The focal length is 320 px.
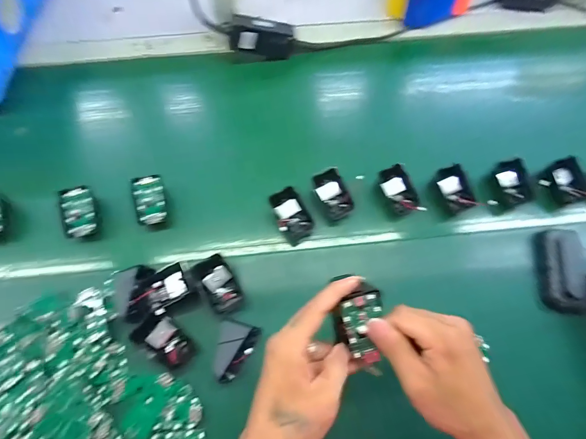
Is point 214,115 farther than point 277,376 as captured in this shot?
Yes

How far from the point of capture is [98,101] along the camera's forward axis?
2.727 ft

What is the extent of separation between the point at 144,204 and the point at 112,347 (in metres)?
0.185

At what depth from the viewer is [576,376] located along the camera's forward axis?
0.415m

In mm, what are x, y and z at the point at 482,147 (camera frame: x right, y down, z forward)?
(663, -254, 1125)

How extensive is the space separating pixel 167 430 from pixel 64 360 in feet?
0.470

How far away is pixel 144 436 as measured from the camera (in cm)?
35.4

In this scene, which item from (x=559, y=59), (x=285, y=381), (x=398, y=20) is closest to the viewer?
(x=285, y=381)

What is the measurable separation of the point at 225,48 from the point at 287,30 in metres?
0.114

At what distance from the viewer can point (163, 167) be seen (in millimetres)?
997

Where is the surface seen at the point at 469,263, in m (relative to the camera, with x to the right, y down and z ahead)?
(0.292, 0.073, 0.533)

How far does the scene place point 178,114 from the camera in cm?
97.6

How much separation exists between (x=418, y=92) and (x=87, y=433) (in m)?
1.188

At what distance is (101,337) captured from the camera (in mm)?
382

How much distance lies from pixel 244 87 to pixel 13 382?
896mm

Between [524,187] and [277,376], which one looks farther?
[524,187]

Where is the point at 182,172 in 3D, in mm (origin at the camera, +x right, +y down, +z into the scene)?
(-359, -154, 1032)

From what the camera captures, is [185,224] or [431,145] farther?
[431,145]

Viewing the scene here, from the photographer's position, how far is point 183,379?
0.375m

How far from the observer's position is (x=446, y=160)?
117.5 cm

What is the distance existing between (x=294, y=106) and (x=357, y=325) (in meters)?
0.896

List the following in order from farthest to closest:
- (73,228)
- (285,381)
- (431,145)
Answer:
(431,145) > (73,228) > (285,381)

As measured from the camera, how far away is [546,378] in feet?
1.456
